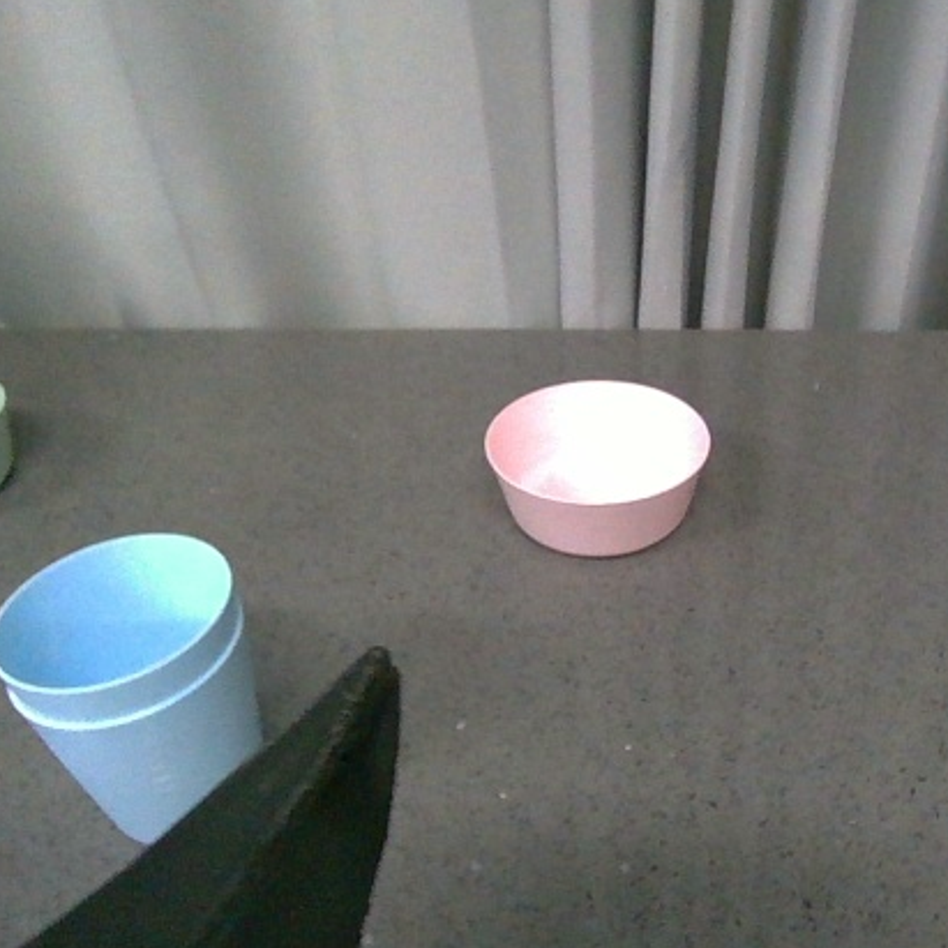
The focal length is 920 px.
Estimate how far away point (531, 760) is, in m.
0.38
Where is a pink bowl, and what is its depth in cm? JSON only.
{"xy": [596, 462], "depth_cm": 54.6}
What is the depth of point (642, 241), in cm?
68.6
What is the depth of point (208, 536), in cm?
50.2
